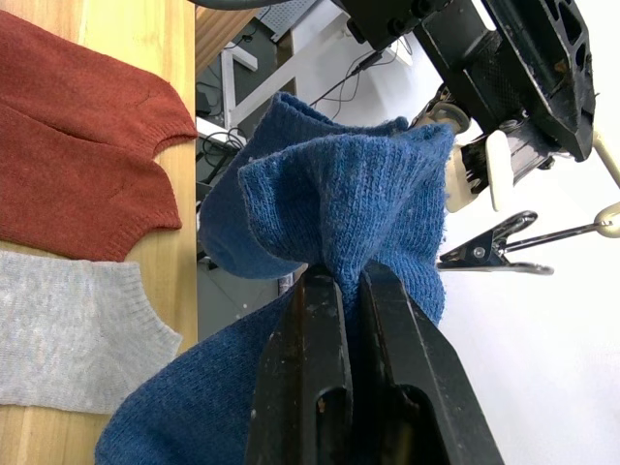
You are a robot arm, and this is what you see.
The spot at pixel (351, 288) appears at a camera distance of 8.5 cm.
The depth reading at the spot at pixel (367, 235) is 9.1 cm.
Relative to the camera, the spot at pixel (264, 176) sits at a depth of 10.2 cm.
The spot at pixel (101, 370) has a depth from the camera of 23.3 cm.
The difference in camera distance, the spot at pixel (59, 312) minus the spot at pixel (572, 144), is 9.6 cm.
